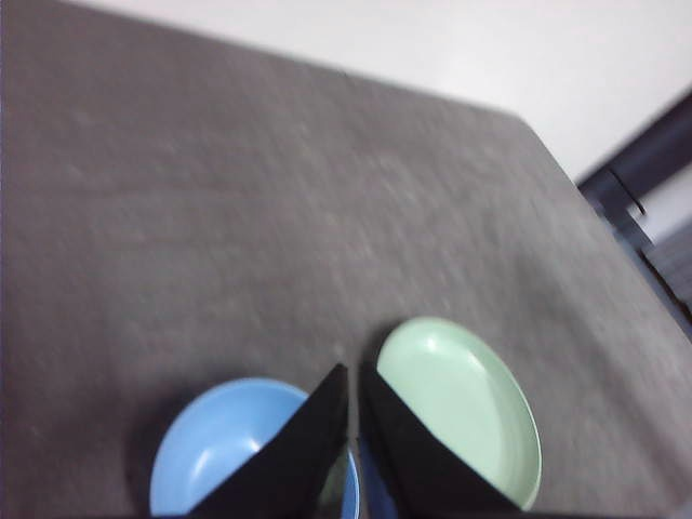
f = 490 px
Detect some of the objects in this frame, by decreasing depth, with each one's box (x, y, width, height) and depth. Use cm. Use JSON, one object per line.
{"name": "light green plate", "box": [377, 318, 165, 192], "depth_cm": 52.0}
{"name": "blue bowl", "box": [150, 378, 210, 141], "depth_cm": 35.3}

